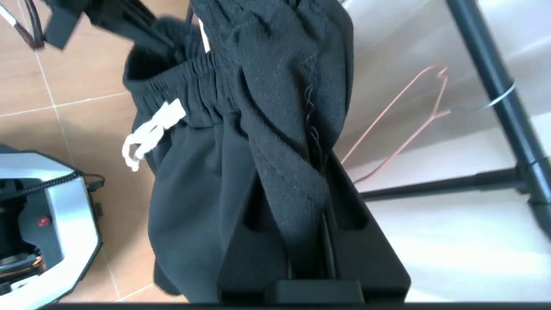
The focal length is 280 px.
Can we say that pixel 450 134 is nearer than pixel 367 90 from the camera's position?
Yes

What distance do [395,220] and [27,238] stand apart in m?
1.116

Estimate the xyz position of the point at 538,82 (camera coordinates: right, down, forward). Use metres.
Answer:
(0.442, -0.119, 0.447)

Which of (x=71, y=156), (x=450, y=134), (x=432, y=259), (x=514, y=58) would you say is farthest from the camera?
(x=71, y=156)

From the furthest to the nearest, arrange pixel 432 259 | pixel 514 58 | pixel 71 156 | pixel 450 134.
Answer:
pixel 71 156, pixel 432 259, pixel 450 134, pixel 514 58

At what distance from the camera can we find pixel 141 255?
116.9 cm

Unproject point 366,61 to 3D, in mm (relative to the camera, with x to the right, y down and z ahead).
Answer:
(260, -254, 753)

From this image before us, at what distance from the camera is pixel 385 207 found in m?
0.876

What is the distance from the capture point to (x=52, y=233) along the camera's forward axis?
85.1 cm

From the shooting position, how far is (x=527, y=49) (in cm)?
45.0

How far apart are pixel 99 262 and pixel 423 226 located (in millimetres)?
1183

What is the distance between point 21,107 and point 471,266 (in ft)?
5.301

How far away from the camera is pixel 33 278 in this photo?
820 mm

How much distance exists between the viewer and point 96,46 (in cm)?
126.7

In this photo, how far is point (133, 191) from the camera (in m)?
1.206

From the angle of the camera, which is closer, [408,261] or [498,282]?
[498,282]

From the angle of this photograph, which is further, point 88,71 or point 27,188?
point 88,71

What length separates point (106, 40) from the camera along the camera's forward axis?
4.229 ft

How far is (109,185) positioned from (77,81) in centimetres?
48.3

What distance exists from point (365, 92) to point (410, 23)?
206 mm

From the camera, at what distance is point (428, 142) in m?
0.650

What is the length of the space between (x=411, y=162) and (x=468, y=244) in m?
0.227

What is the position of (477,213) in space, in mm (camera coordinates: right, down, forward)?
(461, 132, 608)
